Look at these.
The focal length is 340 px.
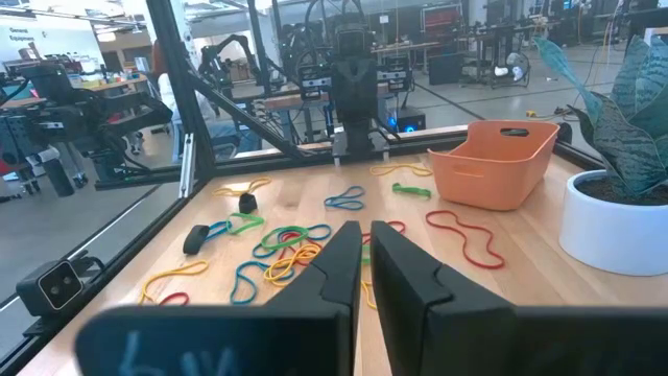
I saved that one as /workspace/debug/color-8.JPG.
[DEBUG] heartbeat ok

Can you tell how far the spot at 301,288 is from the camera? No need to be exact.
About 6 cm.
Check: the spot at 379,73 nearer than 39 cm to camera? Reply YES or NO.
NO.
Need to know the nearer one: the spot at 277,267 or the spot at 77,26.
The spot at 277,267.
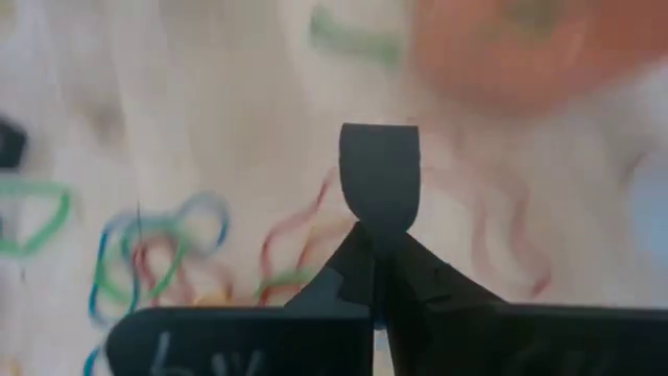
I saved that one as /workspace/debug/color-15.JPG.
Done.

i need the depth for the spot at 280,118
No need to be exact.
About 26 cm.
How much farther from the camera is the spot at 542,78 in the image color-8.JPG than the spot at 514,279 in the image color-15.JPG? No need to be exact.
444 cm.
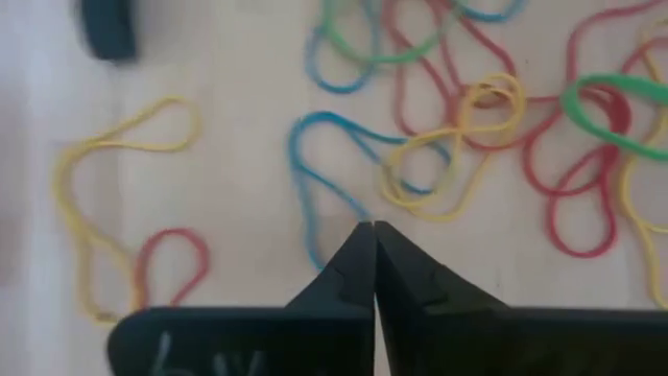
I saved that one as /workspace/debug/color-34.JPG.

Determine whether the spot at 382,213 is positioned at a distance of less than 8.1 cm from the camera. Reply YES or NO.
NO.
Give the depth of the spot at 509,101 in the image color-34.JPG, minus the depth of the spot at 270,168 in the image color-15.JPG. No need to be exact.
-9 cm.
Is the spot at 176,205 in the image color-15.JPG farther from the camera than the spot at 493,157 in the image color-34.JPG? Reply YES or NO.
YES.
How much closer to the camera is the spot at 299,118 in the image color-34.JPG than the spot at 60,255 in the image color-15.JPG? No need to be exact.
8 cm.
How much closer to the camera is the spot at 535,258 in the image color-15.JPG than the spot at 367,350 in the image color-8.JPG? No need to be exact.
6 cm.
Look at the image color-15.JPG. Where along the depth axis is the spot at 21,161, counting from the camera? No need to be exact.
About 26 cm.
